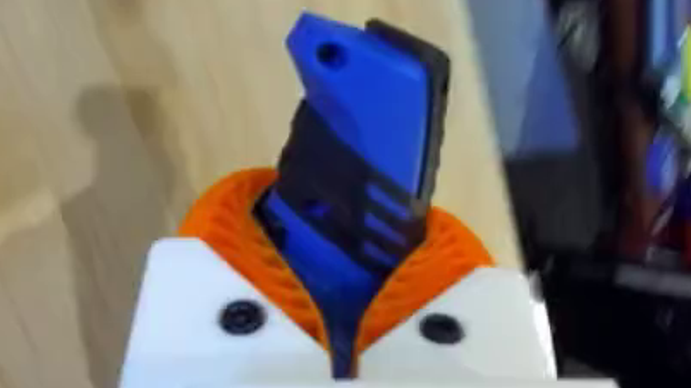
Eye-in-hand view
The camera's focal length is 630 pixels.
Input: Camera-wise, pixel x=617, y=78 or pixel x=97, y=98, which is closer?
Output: pixel x=97, y=98
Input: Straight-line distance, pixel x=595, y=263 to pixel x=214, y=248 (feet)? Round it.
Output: 8 feet
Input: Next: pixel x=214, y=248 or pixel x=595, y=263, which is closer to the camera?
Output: pixel x=214, y=248
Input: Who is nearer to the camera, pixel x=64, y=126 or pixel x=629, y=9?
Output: pixel x=64, y=126
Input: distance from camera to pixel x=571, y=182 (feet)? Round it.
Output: 10 feet
